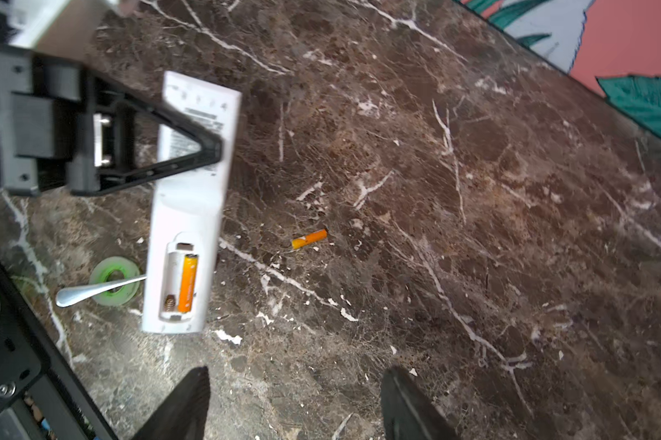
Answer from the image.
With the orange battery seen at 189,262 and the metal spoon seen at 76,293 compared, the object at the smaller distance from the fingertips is the orange battery.
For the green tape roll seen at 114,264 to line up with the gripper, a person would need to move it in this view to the right.
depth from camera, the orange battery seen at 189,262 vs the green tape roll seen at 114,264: closer
